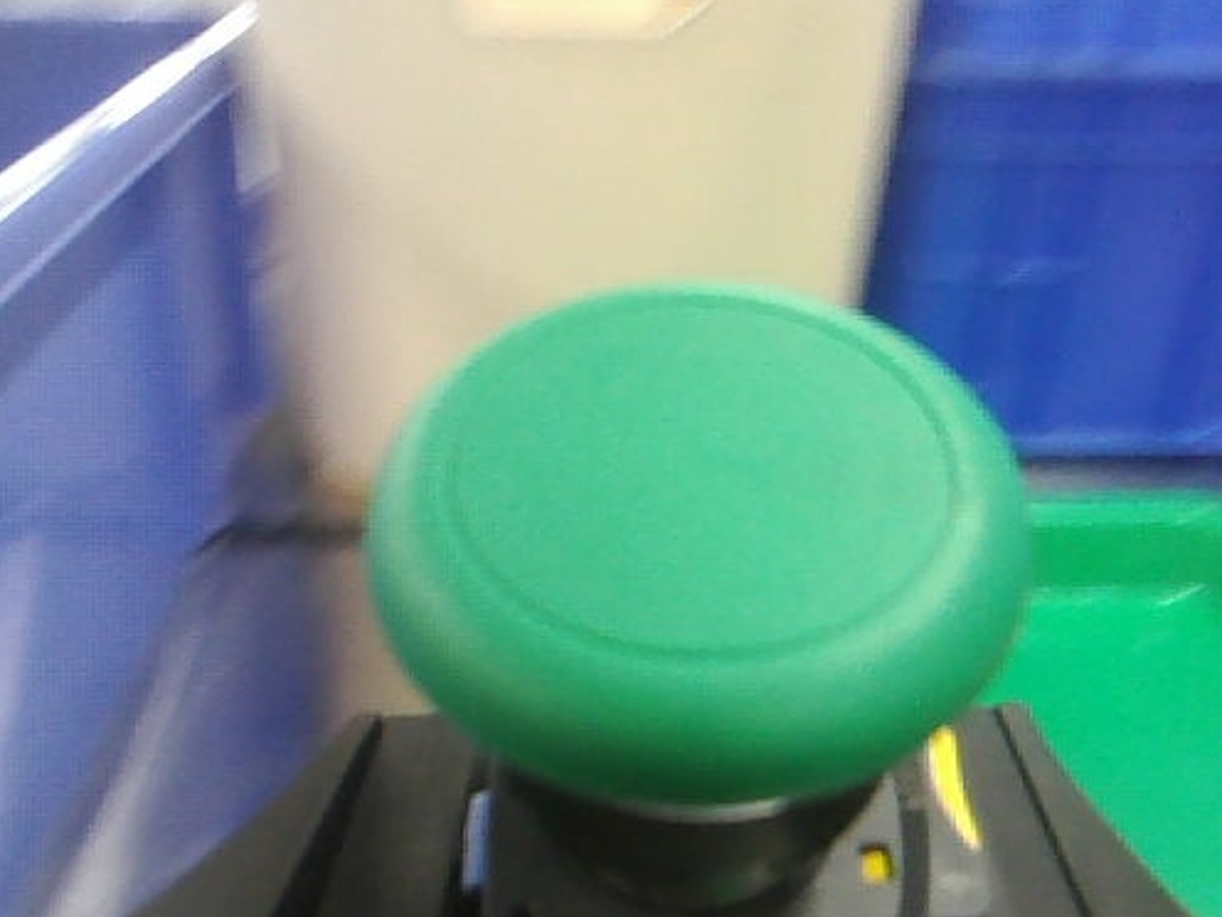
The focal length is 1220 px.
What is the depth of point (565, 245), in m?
0.45
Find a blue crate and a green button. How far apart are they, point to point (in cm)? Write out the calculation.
Blue crate: pixel (1196, 208), depth ≈ 50.2 cm
Green button: pixel (698, 538), depth ≈ 7.3 cm
Offset across the image ≈ 24.1 cm
Depth offset = 50.2 - 7.3 = 42.9 cm
Total distance = √(offset across the image² + depth offset²) = √(24.1² + 42.9²) = 49.2 cm
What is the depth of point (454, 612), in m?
0.07
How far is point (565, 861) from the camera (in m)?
0.09
